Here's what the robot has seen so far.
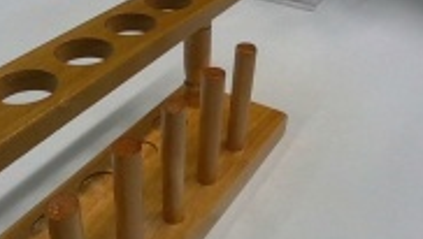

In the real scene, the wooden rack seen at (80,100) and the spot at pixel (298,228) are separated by 5 inches, point to point.
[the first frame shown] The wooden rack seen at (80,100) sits 7 inches from the camera.
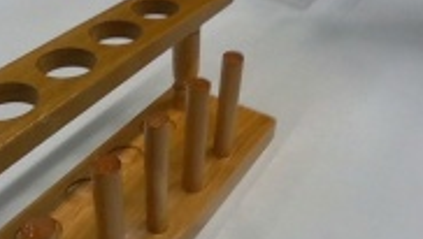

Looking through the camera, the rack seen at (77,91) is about 7 inches away.
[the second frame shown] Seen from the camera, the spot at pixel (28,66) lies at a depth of 7 inches.
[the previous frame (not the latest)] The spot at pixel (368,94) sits 13 inches from the camera.
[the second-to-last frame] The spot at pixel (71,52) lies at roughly 8 inches from the camera.
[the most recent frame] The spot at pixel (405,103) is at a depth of 13 inches.
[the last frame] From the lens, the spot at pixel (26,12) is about 16 inches away.
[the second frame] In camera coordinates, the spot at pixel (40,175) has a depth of 10 inches.
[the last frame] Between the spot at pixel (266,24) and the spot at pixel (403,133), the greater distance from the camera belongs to the spot at pixel (266,24).
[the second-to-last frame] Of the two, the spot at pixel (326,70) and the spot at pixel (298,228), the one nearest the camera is the spot at pixel (298,228).
